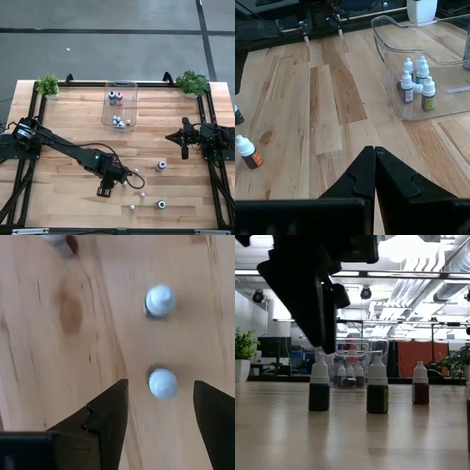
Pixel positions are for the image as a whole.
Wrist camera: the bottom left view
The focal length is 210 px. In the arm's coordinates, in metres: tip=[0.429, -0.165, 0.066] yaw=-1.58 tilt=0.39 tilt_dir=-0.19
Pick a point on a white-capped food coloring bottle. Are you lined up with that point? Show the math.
White-capped food coloring bottle: at (162, 383)
Going straight down, the gripper lands at: (161, 387)
Gap right in the image: about 0.000 m
Gap up in the image: about 0.002 m
Image right, in the arm's axes = (cos(yaw), sin(yaw)) = (cos(-1.58), sin(-1.58)) = (-0.009, -1.000)
Image up, in the arm's axes = (-sin(yaw), cos(yaw)) = (1.000, -0.009)
Move = gap right * image right + gap up * image up = 0.000 * (-0.009, -1.000) + 0.002 * (1.000, -0.009) = (0.002, 0.000) m
Goal = tip + move = (0.429, -0.165) + (0.002, 0.000) = (0.431, -0.165) m
Distance to move = sqrt(0.002^2 + 0.000^2) = 0.002 m
Lined up (within 0.02 m)? 0.002 < 0.02, so yes
